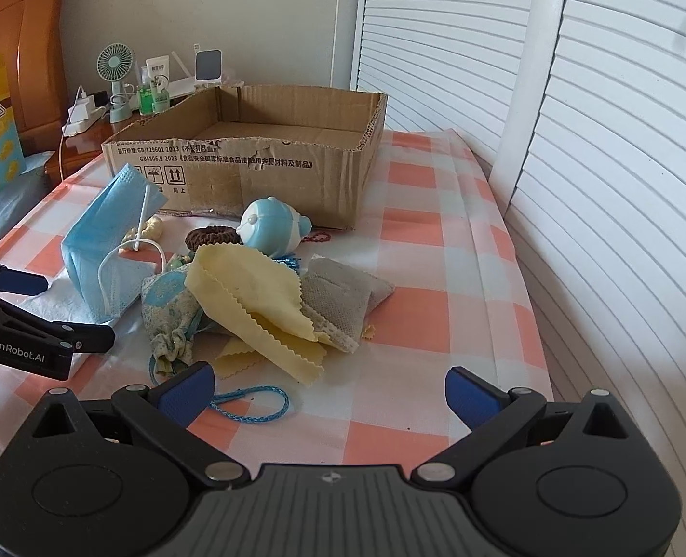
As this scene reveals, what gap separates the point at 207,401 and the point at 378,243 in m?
0.205

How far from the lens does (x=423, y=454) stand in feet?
0.542

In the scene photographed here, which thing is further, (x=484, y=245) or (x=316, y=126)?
(x=316, y=126)

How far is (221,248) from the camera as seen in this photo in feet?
0.644

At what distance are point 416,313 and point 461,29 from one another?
19.94 inches

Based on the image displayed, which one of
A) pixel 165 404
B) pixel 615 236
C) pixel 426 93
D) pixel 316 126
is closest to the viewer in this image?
pixel 165 404

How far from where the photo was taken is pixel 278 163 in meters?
0.263

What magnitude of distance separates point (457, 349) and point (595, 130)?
0.257 metres

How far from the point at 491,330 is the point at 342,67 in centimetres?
99.5

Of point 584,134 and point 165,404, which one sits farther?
point 584,134

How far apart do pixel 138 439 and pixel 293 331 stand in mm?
110

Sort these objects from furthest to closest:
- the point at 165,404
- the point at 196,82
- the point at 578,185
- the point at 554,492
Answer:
the point at 196,82
the point at 578,185
the point at 165,404
the point at 554,492

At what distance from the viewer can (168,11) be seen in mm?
704

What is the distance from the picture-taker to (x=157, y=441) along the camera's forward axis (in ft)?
0.216

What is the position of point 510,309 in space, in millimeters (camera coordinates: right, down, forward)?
(124, 22, 247)

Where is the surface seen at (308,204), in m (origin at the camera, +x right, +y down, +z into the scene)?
(-0.028, -0.060, 0.284)

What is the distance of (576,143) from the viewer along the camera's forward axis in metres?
0.289

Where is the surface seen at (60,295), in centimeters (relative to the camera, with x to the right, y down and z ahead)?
(-22.9, 1.3, 22.7)

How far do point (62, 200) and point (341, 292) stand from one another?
370mm

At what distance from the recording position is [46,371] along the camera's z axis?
0.137 metres

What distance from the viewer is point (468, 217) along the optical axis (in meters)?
0.339

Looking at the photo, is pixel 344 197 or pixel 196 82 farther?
pixel 196 82

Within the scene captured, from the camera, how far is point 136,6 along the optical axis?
655 mm
